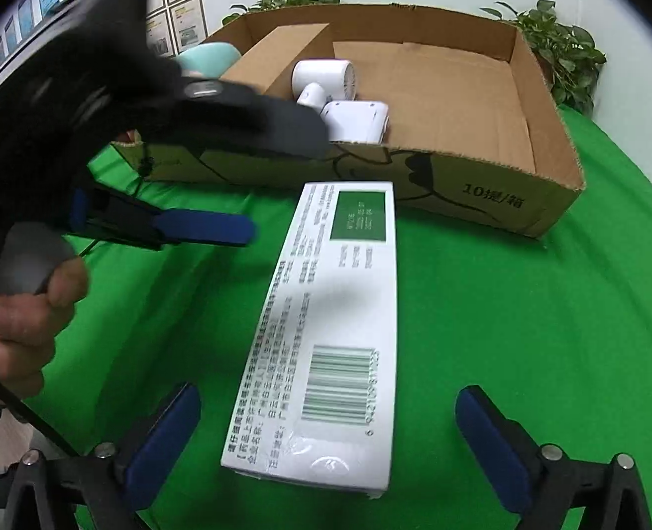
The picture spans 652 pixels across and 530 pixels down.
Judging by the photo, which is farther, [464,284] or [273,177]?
[273,177]

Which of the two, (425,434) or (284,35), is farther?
(284,35)

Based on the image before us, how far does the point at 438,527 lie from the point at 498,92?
42.4 centimetres

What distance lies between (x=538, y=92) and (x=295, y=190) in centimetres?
27.2

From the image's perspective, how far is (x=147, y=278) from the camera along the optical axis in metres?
0.21

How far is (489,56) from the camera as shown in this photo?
0.33 meters

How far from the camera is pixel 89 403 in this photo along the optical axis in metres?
0.14

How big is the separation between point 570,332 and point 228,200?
29.2cm

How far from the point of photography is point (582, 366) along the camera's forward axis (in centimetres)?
13.6

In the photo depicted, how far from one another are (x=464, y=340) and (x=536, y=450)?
10.6 cm

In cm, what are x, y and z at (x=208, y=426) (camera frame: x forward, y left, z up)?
(13.6, 6.2, -8.4)

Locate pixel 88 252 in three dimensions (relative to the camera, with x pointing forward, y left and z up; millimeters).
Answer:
(248, 246, 20)

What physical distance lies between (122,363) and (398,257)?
7.97 inches

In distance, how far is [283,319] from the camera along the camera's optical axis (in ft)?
0.44

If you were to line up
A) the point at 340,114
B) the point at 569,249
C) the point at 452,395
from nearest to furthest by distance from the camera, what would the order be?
the point at 452,395 → the point at 569,249 → the point at 340,114

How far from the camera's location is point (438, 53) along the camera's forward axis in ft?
1.15

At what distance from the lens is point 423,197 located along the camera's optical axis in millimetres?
215

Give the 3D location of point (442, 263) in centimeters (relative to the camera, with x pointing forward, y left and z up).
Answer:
(19.8, -7.9, 0.2)

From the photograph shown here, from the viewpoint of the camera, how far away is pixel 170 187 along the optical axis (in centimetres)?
29.4

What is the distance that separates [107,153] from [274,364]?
0.57 meters

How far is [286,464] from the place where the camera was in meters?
0.09

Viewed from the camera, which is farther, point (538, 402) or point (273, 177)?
point (273, 177)

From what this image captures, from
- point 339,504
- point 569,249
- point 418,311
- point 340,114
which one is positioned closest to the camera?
point 339,504
